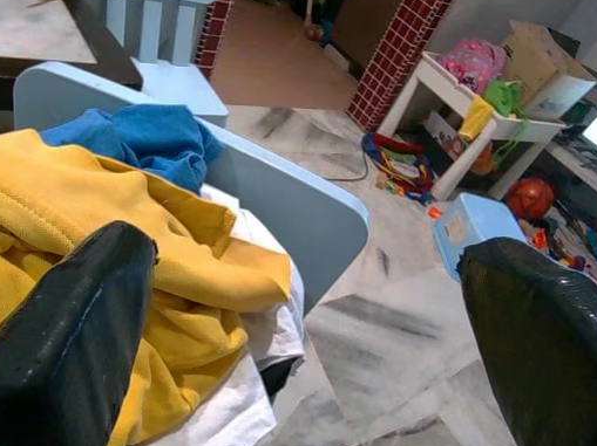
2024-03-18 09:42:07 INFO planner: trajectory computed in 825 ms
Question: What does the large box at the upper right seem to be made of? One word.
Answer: Cardboard

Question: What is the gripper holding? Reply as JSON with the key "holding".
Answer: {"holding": null}

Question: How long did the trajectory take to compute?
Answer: The trajectory took 825 ms to compute.

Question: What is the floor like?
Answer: The floor has pale, marble-look tiles with grey streaks.

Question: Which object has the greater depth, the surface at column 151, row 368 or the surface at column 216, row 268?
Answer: The surface at column 216, row 268.

